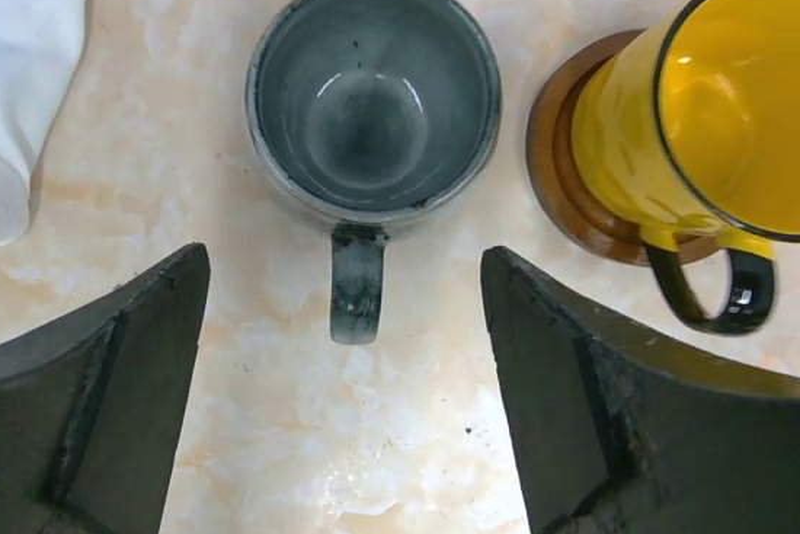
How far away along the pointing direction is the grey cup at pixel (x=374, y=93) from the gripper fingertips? 113mm.
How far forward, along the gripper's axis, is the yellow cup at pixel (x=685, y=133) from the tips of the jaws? 103mm.
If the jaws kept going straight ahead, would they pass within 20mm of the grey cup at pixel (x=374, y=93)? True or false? False.
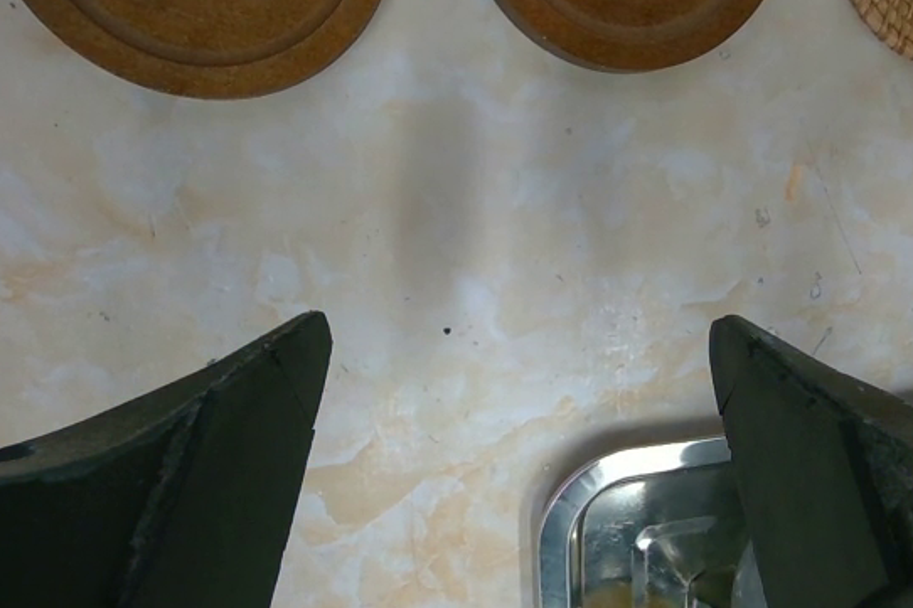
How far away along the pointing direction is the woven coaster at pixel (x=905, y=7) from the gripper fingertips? 142mm.
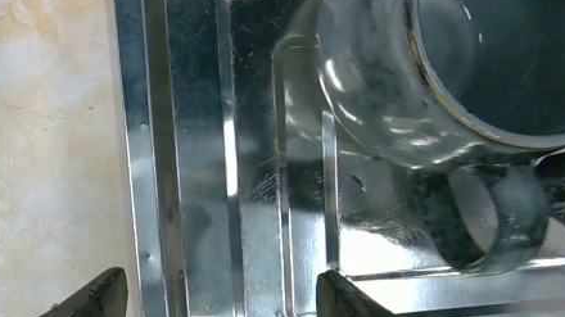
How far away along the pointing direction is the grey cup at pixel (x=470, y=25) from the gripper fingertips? 114mm.
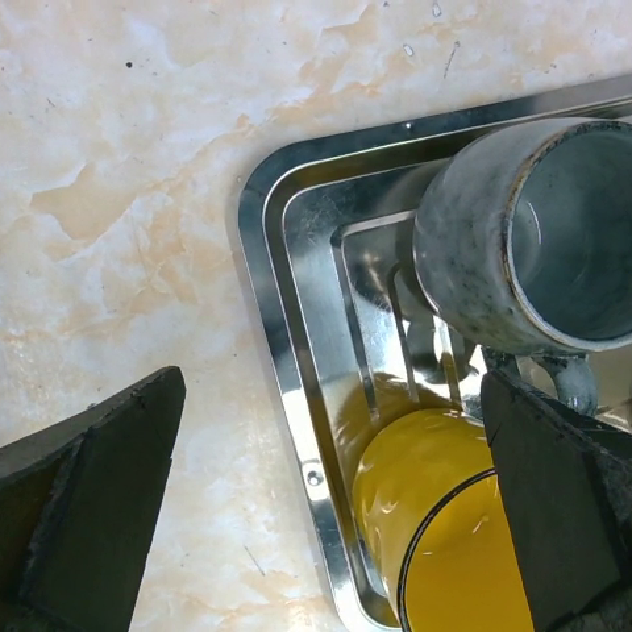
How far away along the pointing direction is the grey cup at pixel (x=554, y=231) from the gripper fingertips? 109mm.
